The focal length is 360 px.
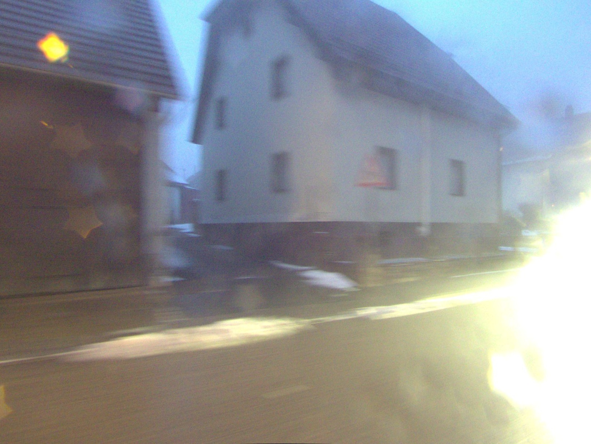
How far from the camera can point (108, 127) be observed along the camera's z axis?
284 inches

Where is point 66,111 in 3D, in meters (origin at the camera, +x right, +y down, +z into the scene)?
(-4.35, -2.01, 6.84)

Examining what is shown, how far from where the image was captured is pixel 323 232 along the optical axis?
9613 mm

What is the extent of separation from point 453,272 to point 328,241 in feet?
12.2

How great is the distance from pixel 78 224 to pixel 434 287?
739cm

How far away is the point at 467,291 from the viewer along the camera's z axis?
7.86m

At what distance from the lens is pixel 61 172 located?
6.79 metres

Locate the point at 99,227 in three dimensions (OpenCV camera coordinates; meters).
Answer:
(-3.90, 0.11, 7.16)

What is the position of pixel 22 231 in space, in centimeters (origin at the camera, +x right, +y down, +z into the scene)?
(-496, 16, 650)

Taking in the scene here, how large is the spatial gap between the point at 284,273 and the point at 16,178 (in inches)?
223

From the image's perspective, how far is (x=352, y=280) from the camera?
8.52 metres

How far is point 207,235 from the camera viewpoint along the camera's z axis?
1511 cm

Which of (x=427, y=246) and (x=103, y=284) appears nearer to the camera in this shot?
(x=103, y=284)

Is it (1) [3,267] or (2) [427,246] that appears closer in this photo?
(1) [3,267]

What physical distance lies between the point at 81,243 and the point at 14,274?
1161 mm

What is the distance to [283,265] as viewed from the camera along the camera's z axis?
1022cm

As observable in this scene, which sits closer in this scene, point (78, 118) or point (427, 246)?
point (78, 118)

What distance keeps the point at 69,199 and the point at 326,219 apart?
594cm

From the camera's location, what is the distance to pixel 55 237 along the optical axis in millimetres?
6726

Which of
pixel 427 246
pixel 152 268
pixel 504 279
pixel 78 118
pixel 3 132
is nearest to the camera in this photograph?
pixel 3 132

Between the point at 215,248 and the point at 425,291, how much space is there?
7.02 metres

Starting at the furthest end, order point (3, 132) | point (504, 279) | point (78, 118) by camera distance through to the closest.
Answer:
point (504, 279) > point (78, 118) > point (3, 132)

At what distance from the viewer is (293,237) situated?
434 inches
